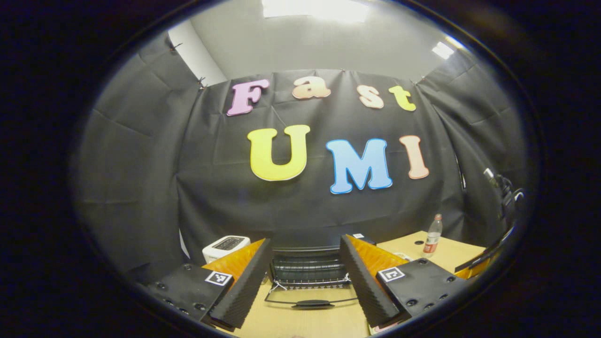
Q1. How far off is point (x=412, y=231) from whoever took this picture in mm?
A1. 645 mm

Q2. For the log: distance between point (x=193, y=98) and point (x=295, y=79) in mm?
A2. 915 mm

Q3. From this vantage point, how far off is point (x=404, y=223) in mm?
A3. 659 mm

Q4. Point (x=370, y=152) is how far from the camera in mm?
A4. 768 mm

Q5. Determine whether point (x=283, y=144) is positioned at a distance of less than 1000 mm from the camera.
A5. Yes

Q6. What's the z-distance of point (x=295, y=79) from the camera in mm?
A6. 1005 mm

